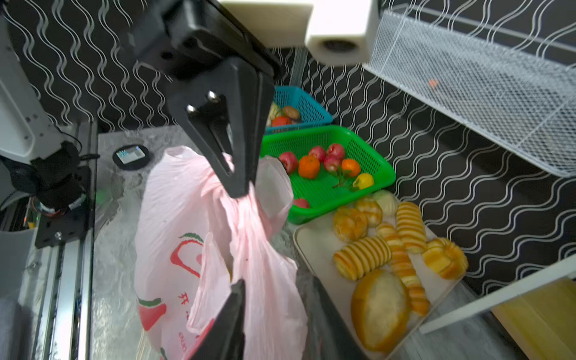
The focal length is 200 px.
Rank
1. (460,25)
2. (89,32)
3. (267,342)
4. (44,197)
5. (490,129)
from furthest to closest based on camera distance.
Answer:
(89,32) > (460,25) > (44,197) > (490,129) > (267,342)

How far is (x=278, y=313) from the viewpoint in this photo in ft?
0.414

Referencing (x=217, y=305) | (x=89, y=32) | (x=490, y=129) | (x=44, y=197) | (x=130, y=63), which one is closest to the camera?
(x=217, y=305)

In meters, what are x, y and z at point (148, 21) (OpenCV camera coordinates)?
(-0.068, -0.075, 0.106)

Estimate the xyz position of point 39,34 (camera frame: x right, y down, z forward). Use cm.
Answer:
(-55.4, -30.5, 46.6)

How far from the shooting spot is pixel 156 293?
17.9 centimetres

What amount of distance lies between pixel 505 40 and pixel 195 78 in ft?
1.876

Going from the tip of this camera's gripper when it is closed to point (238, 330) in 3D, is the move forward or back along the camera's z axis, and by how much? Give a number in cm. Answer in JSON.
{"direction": "back", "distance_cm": 1.7}

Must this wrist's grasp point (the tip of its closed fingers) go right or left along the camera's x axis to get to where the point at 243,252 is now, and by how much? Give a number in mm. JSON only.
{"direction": "left", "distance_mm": 21}

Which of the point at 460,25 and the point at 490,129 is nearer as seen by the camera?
the point at 490,129

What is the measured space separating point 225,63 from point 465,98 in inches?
16.49

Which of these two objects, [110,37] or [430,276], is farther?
[110,37]

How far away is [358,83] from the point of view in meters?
0.671

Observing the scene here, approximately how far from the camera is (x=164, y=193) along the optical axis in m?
0.163

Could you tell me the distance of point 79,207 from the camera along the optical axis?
0.426 m

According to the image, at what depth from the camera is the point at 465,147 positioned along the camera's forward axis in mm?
467

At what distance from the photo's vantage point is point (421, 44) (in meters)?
0.382

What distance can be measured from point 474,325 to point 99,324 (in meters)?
0.704

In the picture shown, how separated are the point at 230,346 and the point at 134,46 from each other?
147 millimetres

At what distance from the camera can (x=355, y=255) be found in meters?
0.433

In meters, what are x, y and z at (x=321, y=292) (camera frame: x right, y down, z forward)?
(0.017, 0.044, 0.080)

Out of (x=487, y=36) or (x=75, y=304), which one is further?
(x=487, y=36)

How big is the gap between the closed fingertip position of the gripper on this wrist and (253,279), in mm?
33

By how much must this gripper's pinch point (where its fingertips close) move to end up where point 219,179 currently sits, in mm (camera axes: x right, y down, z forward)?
(-41, -47, 51)

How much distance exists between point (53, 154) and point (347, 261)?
0.572 meters

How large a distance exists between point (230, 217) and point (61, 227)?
0.466 metres

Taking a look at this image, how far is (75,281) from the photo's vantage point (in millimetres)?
347
